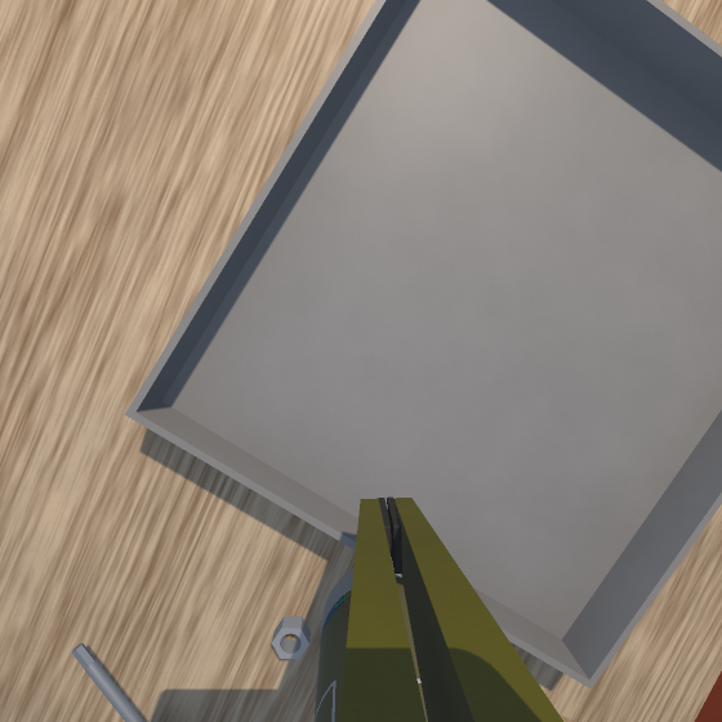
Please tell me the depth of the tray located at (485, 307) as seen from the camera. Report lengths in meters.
Depth: 0.198 meters.
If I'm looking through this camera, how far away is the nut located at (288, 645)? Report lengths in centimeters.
Its depth is about 20.9 centimeters.
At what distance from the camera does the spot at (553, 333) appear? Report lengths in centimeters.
Somewhere near 20.1 centimeters.
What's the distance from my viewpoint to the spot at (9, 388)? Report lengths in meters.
Looks like 0.196 meters.
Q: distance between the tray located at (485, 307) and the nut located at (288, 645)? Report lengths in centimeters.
19.4 centimeters
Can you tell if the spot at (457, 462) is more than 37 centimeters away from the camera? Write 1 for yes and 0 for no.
0
